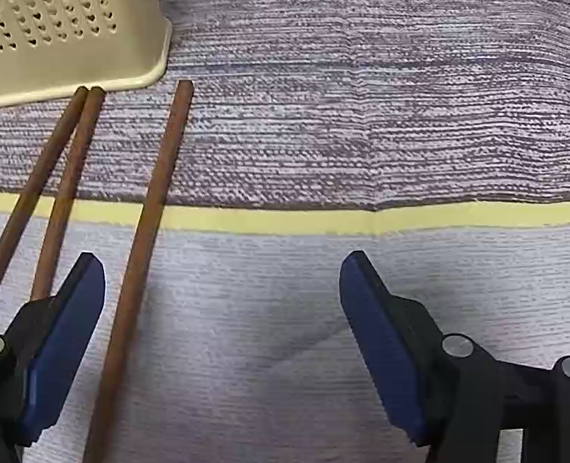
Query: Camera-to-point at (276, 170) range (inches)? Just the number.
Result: 7.0
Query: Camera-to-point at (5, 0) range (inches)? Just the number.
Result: 5.9
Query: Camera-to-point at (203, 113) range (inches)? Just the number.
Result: 7.7
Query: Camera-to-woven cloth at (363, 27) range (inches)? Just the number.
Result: 8.8
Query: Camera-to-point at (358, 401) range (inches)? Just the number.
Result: 5.1
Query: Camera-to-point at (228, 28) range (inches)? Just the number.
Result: 9.0
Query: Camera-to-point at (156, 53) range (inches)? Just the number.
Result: 8.0
